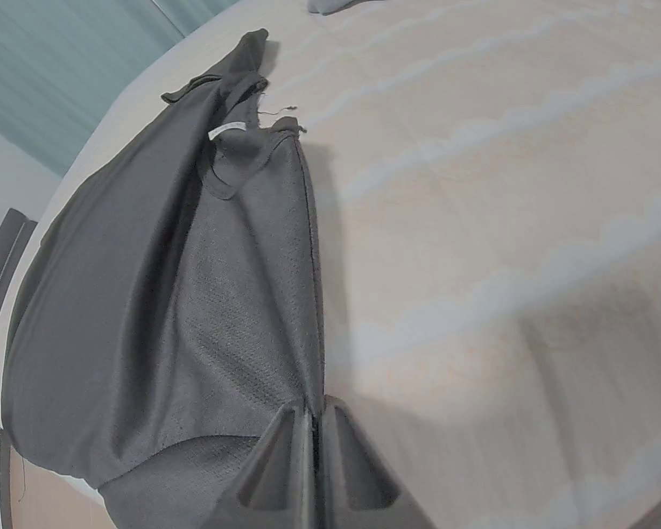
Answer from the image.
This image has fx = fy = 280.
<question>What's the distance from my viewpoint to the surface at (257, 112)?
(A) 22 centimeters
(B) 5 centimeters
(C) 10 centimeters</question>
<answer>(A)</answer>
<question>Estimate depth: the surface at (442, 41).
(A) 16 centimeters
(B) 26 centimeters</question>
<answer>(A)</answer>
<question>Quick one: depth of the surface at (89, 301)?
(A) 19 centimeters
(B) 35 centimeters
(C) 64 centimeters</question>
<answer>(A)</answer>
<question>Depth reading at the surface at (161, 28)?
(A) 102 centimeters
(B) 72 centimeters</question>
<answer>(A)</answer>
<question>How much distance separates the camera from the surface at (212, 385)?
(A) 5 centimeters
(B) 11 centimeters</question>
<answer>(B)</answer>
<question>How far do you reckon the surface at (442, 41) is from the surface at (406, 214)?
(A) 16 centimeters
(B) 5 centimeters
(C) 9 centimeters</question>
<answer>(A)</answer>
